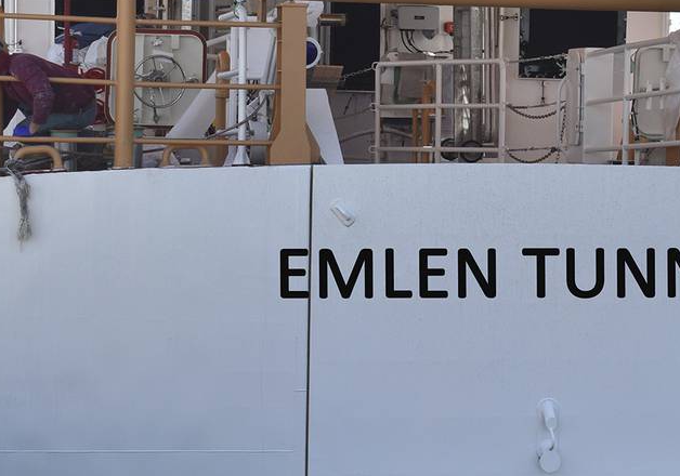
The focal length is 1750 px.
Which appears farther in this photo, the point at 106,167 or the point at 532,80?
the point at 532,80

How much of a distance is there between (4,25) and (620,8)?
535 centimetres

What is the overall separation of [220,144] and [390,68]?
488 cm

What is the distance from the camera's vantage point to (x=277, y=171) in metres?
8.72

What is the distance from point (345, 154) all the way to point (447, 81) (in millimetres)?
1048

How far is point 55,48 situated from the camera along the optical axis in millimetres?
12416

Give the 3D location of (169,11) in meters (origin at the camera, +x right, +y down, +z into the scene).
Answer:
(-1.32, -1.77, 13.78)

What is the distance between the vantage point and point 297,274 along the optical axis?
28.7 ft

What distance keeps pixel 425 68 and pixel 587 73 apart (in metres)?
2.78

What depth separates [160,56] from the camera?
10.9 metres

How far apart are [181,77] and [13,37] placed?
2239 mm

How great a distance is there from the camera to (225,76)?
379 inches

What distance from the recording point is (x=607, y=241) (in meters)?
8.95

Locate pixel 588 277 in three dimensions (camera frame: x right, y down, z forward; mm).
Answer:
(1275, 204, 8939)

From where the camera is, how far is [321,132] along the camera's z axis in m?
9.57

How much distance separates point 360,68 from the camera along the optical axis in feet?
47.3

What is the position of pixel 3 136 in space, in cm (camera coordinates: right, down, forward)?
(-167, -51, 891)

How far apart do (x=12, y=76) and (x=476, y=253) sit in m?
2.61

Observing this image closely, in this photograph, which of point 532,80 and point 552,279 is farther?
point 532,80

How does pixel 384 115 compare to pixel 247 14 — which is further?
pixel 384 115

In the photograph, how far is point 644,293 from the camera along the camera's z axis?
353 inches
